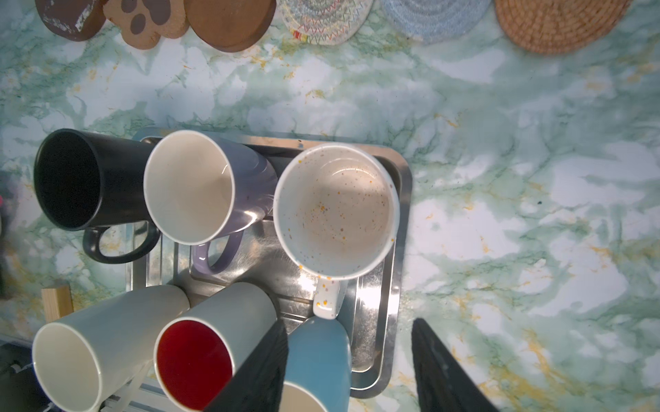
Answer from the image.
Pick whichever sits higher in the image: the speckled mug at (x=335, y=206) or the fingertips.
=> the speckled mug at (x=335, y=206)
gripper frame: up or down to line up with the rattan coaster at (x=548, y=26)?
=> up
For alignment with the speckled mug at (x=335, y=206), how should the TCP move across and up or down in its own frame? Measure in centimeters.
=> left: 0.9, then down: 2.9
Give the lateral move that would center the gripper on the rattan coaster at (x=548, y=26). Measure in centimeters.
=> right: 18.6
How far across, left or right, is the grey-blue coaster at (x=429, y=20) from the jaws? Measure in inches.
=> right: 3.2
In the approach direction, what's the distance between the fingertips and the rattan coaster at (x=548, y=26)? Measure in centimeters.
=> 19.3
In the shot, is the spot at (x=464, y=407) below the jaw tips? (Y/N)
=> Y
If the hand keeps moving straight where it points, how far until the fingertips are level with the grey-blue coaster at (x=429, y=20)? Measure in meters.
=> 0.213
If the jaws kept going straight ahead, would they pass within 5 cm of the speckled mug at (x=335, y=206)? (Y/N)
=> Y
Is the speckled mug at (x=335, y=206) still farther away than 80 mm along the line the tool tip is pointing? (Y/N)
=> Y
